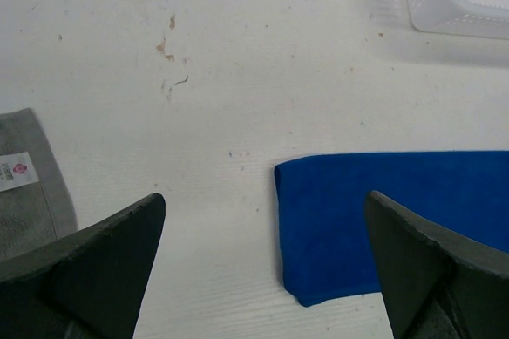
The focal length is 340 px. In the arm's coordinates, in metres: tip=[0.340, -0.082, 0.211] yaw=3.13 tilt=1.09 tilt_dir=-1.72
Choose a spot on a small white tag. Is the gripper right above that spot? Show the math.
Small white tag: at (17, 172)
Spot straight below the gripper: (221, 209)
Offset right in the picture ≈ -0.173 m
Offset up in the picture ≈ 0.028 m
Picture right, in the arm's axes = (cos(yaw), sin(yaw)) = (cos(3.13), sin(3.13)) = (-1.000, 0.012)
Picture up, in the arm's axes = (-sin(yaw), cos(yaw)) = (-0.012, -1.000)
Move = offset right × picture right + offset up × picture up = -0.173 × (-1.000, 0.012) + 0.028 × (-0.012, -1.000) = (0.173, -0.030) m
New position = tip + move = (0.340, -0.082) + (0.173, -0.030) = (0.513, -0.112) m
Distance to move = √(0.173² + (-0.030)²) = 0.176 m
Lined up (within 0.02 m)? 0.176 ≥ 0.02, so no
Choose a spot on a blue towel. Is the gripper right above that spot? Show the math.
Blue towel: at (493, 196)
Spot straight below the gripper: (221, 209)
Offset right in the picture ≈ 0.337 m
Offset up in the picture ≈ 0.017 m
Picture right, in the arm's axes = (cos(yaw), sin(yaw)) = (cos(3.13), sin(3.13)) = (-1.000, 0.012)
Picture up, in the arm's axes = (-sin(yaw), cos(yaw)) = (-0.012, -1.000)
Move = offset right × picture right + offset up × picture up = 0.337 × (-1.000, 0.012) + 0.017 × (-0.012, -1.000) = (-0.337, -0.013) m
New position = tip + move = (0.340, -0.082) + (-0.337, -0.013) = (0.003, -0.095) m
Distance to move = √((-0.337)² + (-0.013)²) = 0.337 m
Lined up (within 0.02 m)? 0.337 ≥ 0.02, so no
